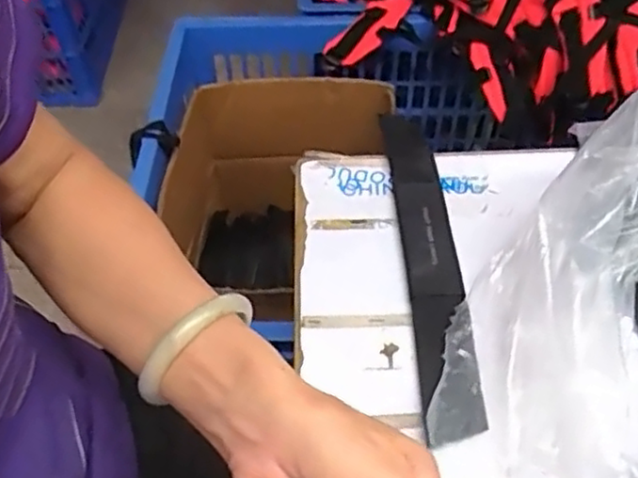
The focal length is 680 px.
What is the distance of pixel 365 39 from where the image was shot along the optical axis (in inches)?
43.24

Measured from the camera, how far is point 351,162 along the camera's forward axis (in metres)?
0.56

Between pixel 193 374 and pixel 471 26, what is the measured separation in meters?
0.89

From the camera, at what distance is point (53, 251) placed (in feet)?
1.14

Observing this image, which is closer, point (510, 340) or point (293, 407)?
point (293, 407)

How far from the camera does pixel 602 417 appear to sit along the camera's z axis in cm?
38.2

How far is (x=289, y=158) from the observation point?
45.29 inches

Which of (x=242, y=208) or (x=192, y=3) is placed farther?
(x=192, y=3)

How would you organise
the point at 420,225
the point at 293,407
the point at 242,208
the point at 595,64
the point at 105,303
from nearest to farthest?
the point at 293,407
the point at 105,303
the point at 420,225
the point at 595,64
the point at 242,208

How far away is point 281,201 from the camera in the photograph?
118.2cm

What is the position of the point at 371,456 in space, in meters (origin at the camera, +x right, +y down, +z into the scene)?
(0.022, 0.092, 0.288)

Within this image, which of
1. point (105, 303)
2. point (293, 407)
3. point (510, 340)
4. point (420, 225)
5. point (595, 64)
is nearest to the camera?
point (293, 407)

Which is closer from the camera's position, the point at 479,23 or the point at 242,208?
the point at 479,23

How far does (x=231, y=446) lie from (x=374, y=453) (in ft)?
0.21

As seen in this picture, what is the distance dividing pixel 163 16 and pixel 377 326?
1.65 metres

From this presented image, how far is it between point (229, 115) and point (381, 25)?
0.29 meters

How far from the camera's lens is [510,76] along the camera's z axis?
106.7cm

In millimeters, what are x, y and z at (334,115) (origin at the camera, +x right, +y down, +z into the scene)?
(25, -200, 1098)

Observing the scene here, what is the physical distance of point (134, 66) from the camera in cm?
191.7

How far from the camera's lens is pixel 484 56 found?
103.8 centimetres

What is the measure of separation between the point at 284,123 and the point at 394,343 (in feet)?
2.40

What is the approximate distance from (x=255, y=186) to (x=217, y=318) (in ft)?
2.83

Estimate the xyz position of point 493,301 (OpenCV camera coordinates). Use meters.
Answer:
(0.119, 0.042, 0.466)
